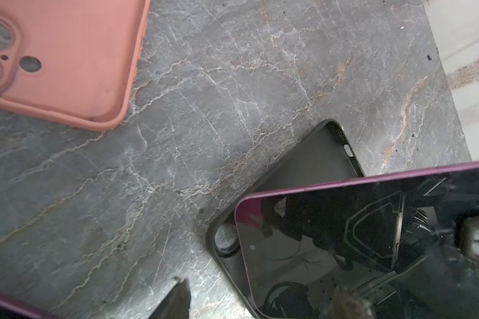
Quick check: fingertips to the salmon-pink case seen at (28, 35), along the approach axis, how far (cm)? It's 6.9 cm.
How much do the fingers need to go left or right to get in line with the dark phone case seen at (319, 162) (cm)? Roughly 5.2 cm right for the dark phone case seen at (319, 162).
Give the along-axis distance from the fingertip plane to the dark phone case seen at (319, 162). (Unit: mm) Roughly 123 mm.
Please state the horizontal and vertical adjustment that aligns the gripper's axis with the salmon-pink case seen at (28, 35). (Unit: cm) Aligning the claw with the salmon-pink case seen at (28, 35) in gripper coordinates takes 11.2 cm left and 8.5 cm up.
